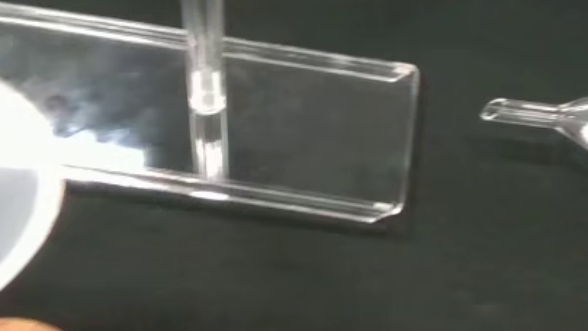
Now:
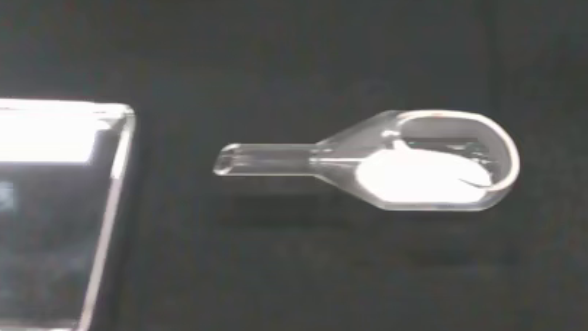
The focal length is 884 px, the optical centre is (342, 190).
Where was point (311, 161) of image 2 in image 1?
[552, 118]
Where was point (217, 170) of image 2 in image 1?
[484, 115]
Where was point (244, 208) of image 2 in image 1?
[502, 144]
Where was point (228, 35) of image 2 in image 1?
[479, 28]
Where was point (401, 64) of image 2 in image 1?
out of view
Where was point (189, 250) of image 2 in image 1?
[466, 166]
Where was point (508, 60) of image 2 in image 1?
out of view
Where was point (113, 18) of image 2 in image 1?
[395, 7]
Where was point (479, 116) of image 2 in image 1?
out of view
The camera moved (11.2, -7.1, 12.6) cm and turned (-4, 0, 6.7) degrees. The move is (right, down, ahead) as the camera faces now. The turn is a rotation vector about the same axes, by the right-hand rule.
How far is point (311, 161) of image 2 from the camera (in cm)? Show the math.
Same point in image 1: (552, 118)
Lens distortion: small
Corrected for the turn = (552, 118) rotated by (4, 0, -6.7) degrees = (540, 31)
Parallax in x = 540 − 311 = 229 px
Pixels from centre = 540 − 342 = 198 px
Depth = (focal length × move right − pixels from centre × move ahead) ÷ parallax = (884 × 11.2 − 198 × 12.6) ÷ 229 = (9900.8 − 2494.8) ÷ 229 = 7406 ÷ 229 = 32.3 cm
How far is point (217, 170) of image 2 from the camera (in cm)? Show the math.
Same point in image 1: (484, 115)
Lens distortion: small
Corrected for the turn = (484, 115) rotated by (4, 0, -6.7) degrees = (472, 36)
Parallax in x = 472 − 217 = 255 px
Pixels from centre = 472 − 342 = 130 px
Depth = (focal length × move right − pixels from centre × move ahead) ÷ parallax = (884 × 11.2 − 130 × 12.6) ÷ 255 = (9900.8 − 1638) ÷ 255 = 8262.8 ÷ 255 = 32.4 cm
